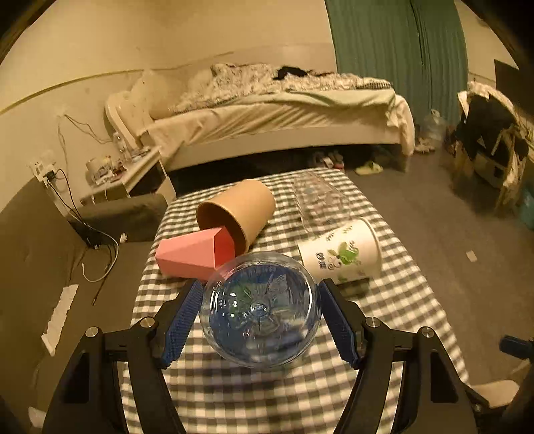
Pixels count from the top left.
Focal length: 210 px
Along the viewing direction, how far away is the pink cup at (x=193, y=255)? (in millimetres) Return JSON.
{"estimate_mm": 229}
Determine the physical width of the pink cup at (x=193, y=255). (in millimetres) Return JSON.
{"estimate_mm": 60}
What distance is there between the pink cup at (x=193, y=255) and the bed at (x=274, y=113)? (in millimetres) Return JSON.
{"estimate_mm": 1172}
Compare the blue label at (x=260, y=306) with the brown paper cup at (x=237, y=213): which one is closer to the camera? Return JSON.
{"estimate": "blue label"}
